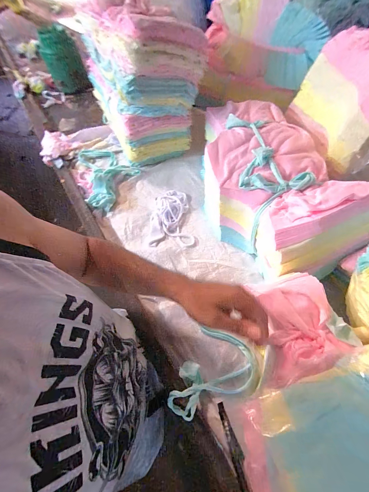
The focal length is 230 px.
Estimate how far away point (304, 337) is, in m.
0.34
